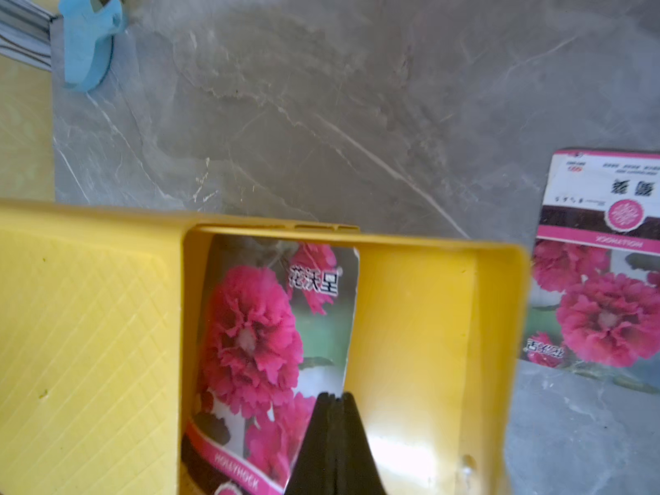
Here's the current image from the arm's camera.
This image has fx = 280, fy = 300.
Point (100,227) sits 119 mm from the camera.
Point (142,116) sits 420 mm from the camera.
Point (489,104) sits 256 mm from the camera.
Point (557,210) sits 239 mm from the camera.
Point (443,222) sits 276 mm from the camera.
